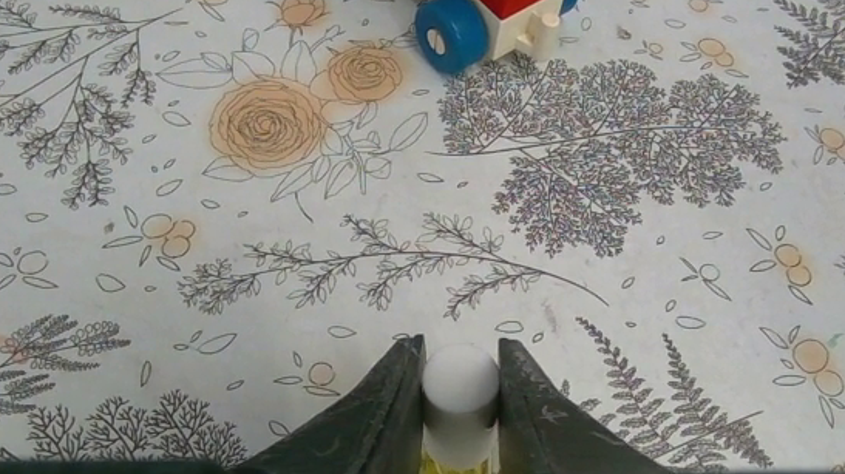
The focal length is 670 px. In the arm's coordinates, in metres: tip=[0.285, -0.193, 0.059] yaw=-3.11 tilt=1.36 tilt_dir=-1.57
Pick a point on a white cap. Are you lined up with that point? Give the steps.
White cap: pixel (462, 380)
Going straight down, the gripper lands at: (458, 354)
Offset right in the picture ≈ -0.001 m
Offset up in the picture ≈ -0.012 m
Picture right, in the arm's axes = (cos(yaw), sin(yaw)) = (cos(-3.11), sin(-3.11)) = (-1.000, -0.032)
Picture up, in the arm's axes = (-sin(yaw), cos(yaw)) = (0.032, -1.000)
Move = offset right × picture right + offset up × picture up = -0.001 × (-1.000, -0.032) + (-0.012) × (0.032, -1.000) = (0.001, 0.012) m
Target = tip + move = (0.285, -0.193) + (0.001, 0.012) = (0.286, -0.181) m
Distance to move = √(0.001² + 0.012²) = 0.012 m
Lined up (within 0.02 m)? 0.012 < 0.02, so yes
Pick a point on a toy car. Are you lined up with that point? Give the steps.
Toy car: pixel (495, 8)
Going straight down, the gripper lands at: (458, 354)
Offset right in the picture ≈ 0.013 m
Offset up in the picture ≈ 0.131 m
Picture right, in the arm's axes = (cos(yaw), sin(yaw)) = (cos(-3.11), sin(-3.11)) = (-1.000, -0.032)
Picture up, in the arm's axes = (-sin(yaw), cos(yaw)) = (0.032, -1.000)
Move = offset right × picture right + offset up × picture up = 0.013 × (-1.000, -0.032) + 0.131 × (0.032, -1.000) = (-0.009, -0.131) m
Target = tip + move = (0.285, -0.193) + (-0.009, -0.131) = (0.276, -0.324) m
Distance to move = √((-0.009)² + (-0.131)²) = 0.131 m
Lined up (within 0.02 m)? 0.131 ≥ 0.02, so no
